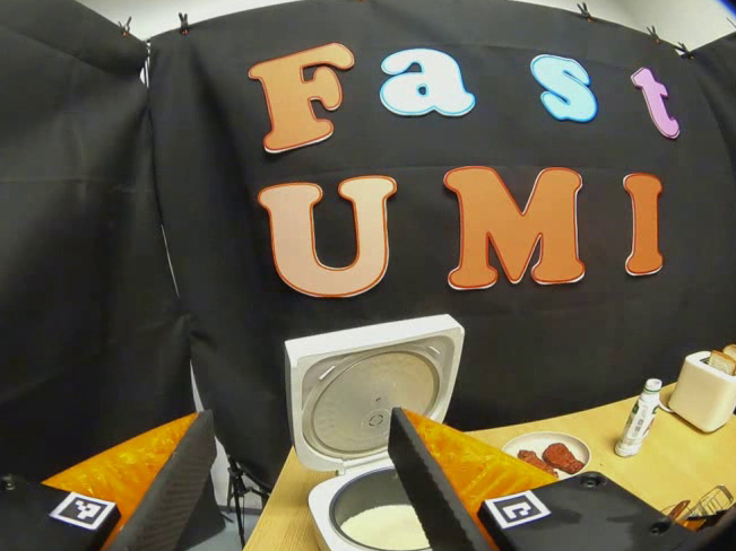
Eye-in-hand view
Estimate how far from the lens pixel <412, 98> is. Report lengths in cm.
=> 74.9 cm
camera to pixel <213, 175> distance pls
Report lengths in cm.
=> 81.6 cm
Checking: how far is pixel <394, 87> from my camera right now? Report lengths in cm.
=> 74.7 cm
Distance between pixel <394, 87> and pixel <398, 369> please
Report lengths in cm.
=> 71.5 cm
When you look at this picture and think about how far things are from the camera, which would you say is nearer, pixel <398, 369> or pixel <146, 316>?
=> pixel <398, 369>
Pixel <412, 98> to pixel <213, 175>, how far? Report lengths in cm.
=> 53.7 cm
